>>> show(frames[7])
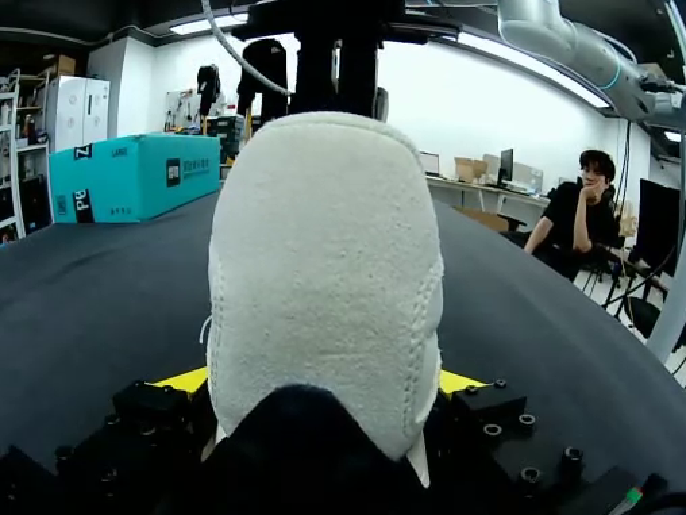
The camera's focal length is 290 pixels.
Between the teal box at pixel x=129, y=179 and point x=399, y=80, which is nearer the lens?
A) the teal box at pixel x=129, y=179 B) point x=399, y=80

A)

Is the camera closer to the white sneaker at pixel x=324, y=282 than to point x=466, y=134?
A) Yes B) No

A)

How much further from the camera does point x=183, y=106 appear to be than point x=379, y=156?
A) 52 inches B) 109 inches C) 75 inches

B)

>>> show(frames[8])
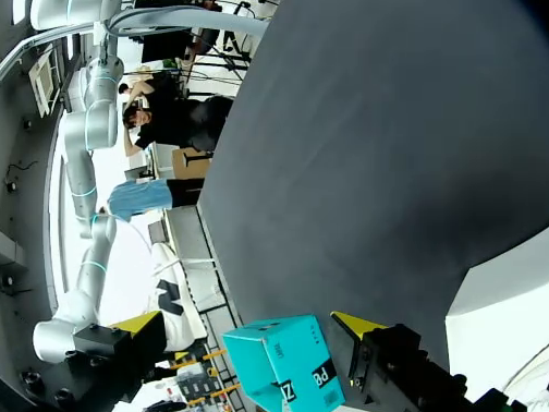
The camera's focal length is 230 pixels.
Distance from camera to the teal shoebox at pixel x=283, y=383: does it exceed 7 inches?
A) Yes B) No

A)

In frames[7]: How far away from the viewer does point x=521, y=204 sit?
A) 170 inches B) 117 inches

B)

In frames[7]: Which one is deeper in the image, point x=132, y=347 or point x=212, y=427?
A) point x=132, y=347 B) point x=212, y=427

A)

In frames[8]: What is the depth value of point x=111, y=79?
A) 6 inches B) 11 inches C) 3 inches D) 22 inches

D)

